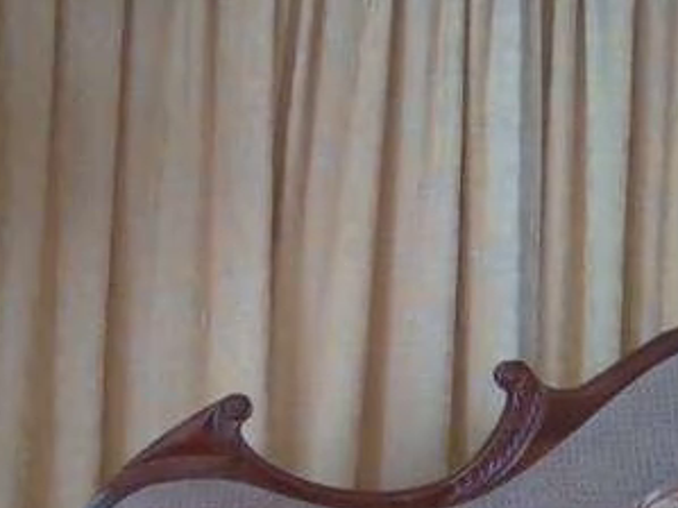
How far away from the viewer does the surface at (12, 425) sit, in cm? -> 216.8 centimetres
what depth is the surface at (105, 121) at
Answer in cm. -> 224.5 centimetres
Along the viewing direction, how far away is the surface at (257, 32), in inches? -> 90.5 inches
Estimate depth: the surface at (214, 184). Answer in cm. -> 227.6 centimetres
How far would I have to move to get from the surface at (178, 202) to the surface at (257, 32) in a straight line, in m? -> 0.473 metres
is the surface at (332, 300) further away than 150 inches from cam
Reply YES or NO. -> NO
